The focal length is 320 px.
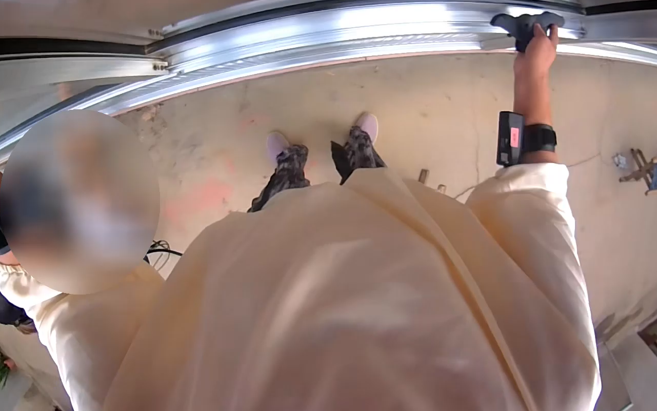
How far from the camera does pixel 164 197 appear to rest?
1.448m

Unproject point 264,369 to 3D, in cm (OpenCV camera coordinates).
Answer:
(-4.1, 10.7, 18.3)

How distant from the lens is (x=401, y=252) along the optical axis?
254 mm

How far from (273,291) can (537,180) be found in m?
0.320

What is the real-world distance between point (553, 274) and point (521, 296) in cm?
5.4

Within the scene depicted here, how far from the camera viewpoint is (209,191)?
144.2 centimetres

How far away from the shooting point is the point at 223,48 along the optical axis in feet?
1.794

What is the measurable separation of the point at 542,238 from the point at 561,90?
4.587 feet

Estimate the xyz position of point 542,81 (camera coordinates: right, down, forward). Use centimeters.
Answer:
(29.7, -16.4, 33.8)

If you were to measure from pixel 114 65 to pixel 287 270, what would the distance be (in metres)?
0.434

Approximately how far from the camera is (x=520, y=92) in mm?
364

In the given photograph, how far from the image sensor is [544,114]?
0.338 meters

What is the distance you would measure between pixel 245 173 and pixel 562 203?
4.226 ft

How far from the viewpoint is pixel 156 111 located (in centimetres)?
123.5

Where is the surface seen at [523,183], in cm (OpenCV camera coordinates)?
(23.8, -2.2, 33.3)

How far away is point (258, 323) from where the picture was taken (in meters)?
0.215

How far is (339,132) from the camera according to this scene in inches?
51.67
